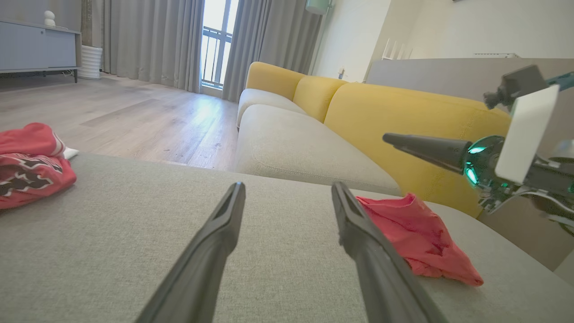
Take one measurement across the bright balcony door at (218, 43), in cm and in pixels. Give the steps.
Real size ≈ 44.0 cm
Edges: (201, 40), (230, 45)
Size in the image = √((230 − 201)² + (45 − 40)²) = 29 px
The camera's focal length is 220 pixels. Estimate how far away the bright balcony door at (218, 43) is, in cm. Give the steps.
Distance from the camera = focal length × real size / size in the image = 220 × 44.0 / 29 = 333.8 cm
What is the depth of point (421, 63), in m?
1.27
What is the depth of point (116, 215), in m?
0.26
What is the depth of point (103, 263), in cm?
19.7
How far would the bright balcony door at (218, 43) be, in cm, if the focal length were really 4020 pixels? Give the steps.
Distance from the camera = focal length × real size / size in the image = 4020 × 44.0 / 29 = 6099.3 cm
